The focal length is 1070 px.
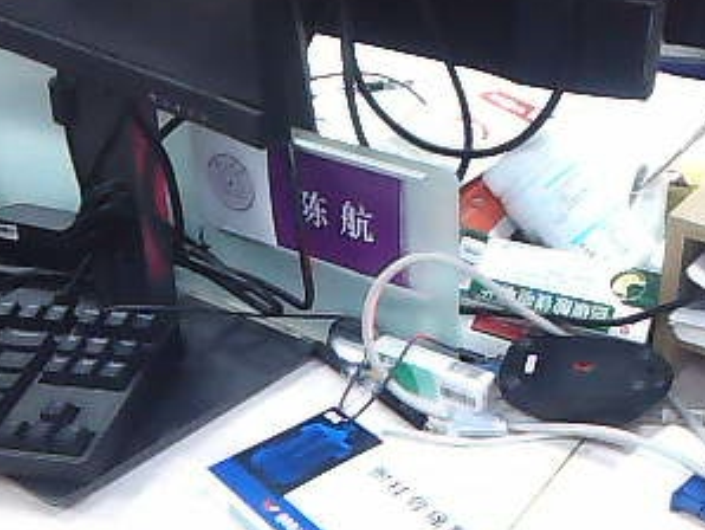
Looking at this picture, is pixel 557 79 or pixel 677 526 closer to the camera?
pixel 677 526

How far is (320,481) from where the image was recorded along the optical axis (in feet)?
2.06

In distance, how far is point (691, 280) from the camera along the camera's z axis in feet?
2.20

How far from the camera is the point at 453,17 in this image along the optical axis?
0.75m

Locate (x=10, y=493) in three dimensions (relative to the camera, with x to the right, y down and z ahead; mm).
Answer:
(-205, 139, 671)

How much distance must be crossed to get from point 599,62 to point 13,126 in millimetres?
494

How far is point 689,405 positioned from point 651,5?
0.26 metres

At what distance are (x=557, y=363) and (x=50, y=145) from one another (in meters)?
0.47

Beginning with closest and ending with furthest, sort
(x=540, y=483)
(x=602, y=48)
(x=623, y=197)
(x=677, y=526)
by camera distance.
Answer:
(x=677, y=526), (x=540, y=483), (x=602, y=48), (x=623, y=197)

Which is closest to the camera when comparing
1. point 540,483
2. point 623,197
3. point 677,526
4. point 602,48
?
point 677,526

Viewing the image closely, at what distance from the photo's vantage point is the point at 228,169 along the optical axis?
2.482 feet

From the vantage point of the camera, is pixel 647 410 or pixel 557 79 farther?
pixel 557 79

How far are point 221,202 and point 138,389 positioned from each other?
0.524 feet

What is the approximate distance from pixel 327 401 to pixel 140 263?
15.4cm

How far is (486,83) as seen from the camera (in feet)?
2.71

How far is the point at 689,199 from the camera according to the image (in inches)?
26.49

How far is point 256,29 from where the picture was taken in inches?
18.36

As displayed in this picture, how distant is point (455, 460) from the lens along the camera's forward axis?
670mm

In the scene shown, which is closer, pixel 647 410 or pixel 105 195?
pixel 647 410

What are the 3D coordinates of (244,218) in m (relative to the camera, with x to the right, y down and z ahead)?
(-0.075, -0.032, 0.774)

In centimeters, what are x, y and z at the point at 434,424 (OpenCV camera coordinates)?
(5.3, 10.4, 69.5)

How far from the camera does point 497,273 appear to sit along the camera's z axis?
2.404 ft

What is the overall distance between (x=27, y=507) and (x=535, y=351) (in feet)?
1.07
